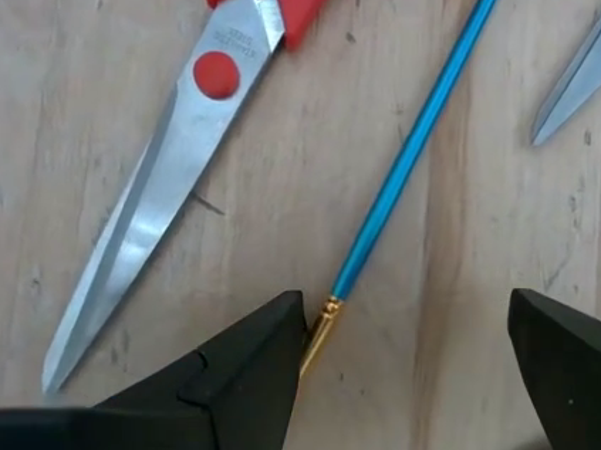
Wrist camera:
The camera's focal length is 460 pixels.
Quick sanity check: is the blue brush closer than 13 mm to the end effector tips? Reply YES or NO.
NO

